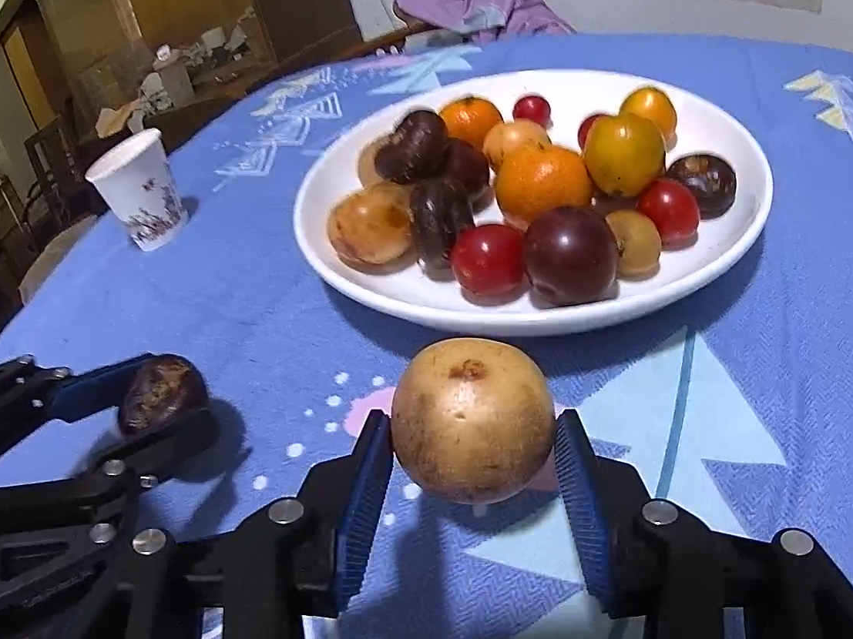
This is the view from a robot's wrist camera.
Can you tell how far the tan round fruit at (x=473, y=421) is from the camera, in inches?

The tan round fruit at (x=473, y=421) sits about 4.3 in away.

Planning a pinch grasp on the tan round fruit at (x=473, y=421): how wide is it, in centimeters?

I'd say 4.1 cm.

